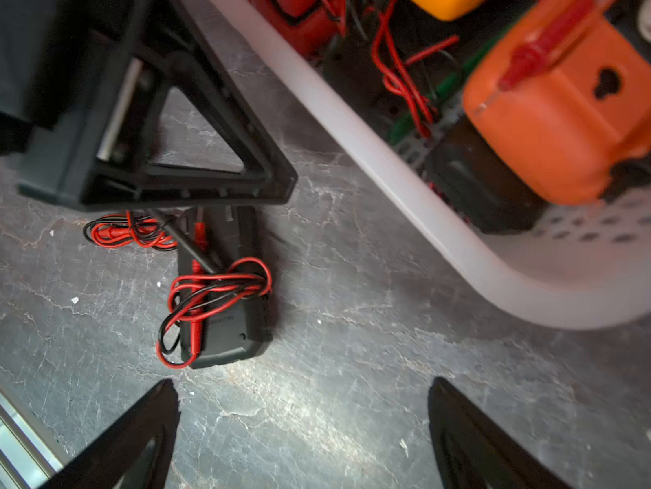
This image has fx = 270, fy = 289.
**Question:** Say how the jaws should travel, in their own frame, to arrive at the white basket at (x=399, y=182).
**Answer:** right by 40 mm, then up by 58 mm, then forward by 47 mm

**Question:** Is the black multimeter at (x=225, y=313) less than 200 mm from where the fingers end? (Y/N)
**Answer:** Y

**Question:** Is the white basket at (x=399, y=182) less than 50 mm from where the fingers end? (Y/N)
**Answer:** N

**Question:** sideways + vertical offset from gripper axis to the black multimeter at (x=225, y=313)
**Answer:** left by 53 mm, then down by 42 mm

